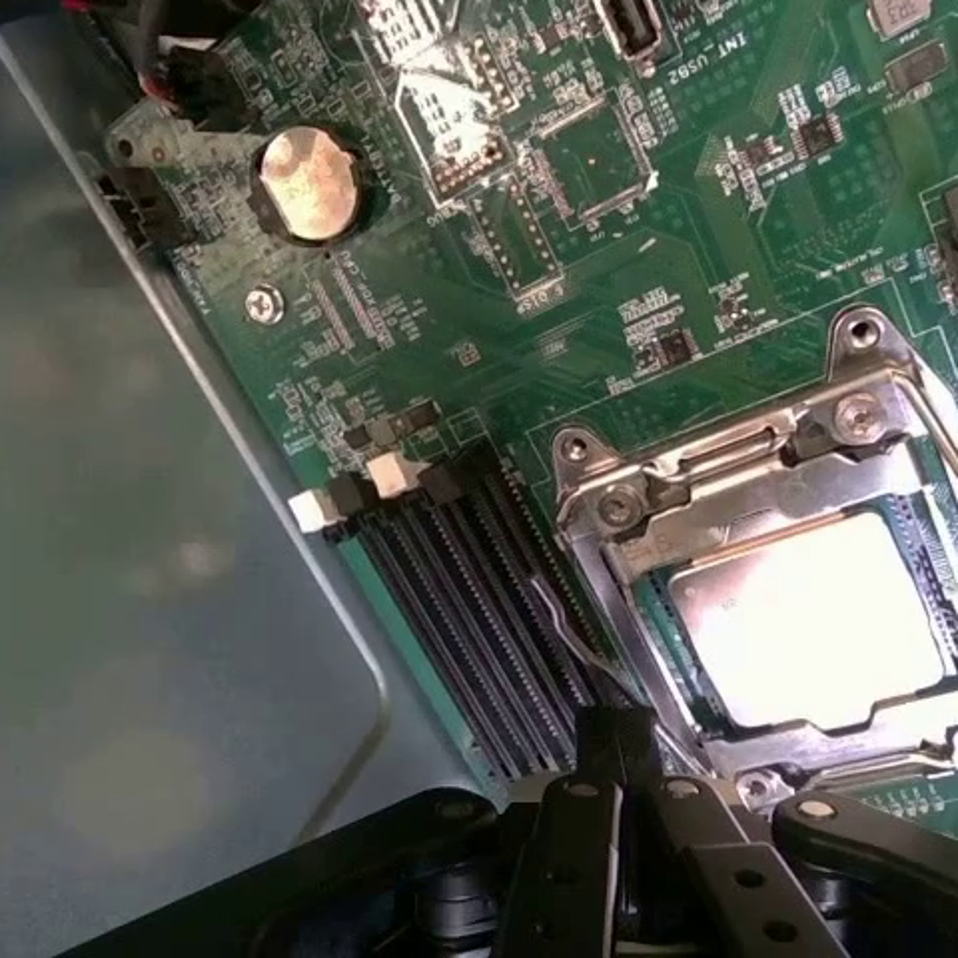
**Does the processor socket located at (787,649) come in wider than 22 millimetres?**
Yes

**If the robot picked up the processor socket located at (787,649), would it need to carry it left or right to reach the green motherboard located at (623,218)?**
Left

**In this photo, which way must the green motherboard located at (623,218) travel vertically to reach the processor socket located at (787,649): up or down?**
Down

